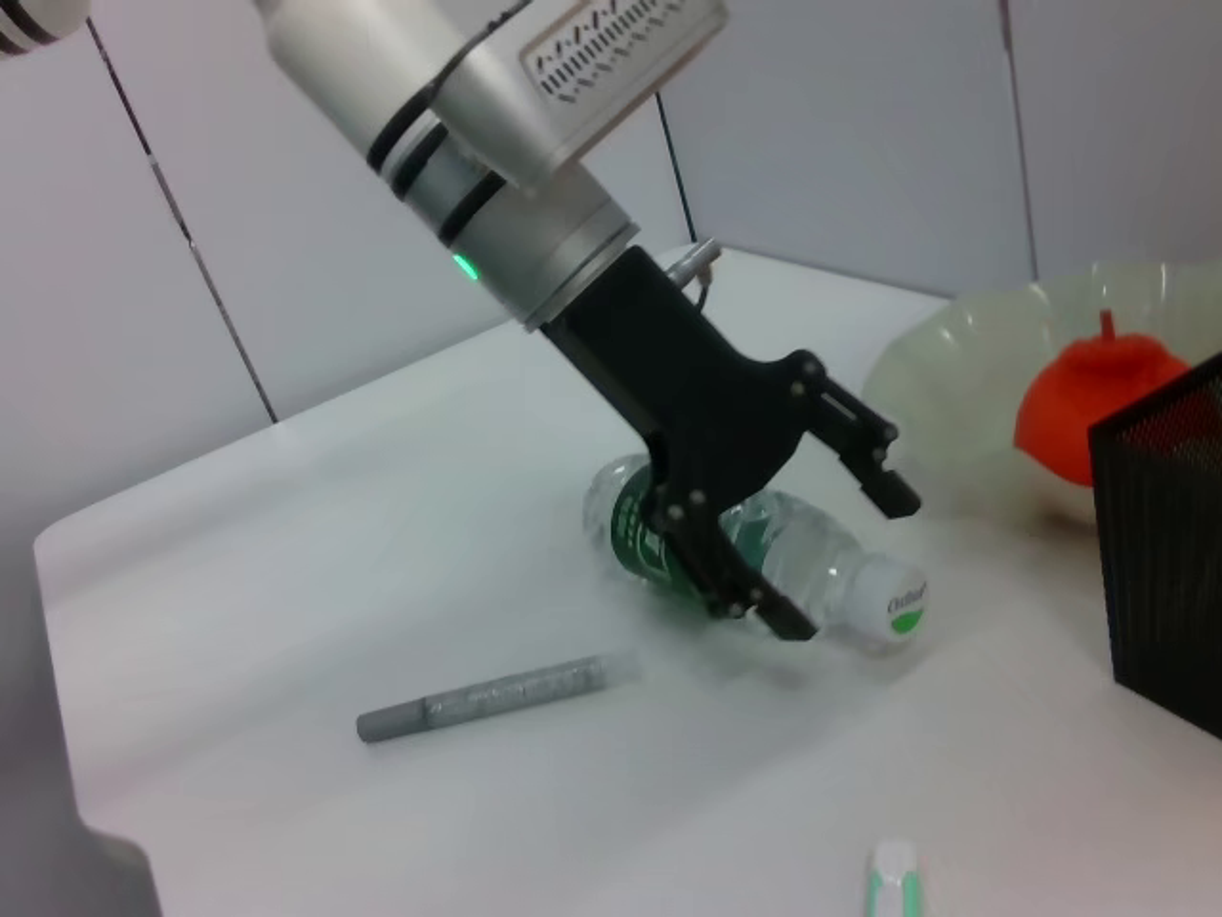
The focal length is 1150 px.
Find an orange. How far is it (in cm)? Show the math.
Position in the image: (1098, 392)
Endpoints: (1039, 460), (1144, 334)
Span in the image = √((1144 − 1039)² + (460 − 334)²) = 164 px
True span ≈ 7.3 cm
Distance = focal length × true span ÷ span in the image = 1150 × 7.3 ÷ 164 = 51.2 cm
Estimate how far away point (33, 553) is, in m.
0.871
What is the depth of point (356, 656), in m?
0.588
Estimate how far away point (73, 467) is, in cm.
87.2
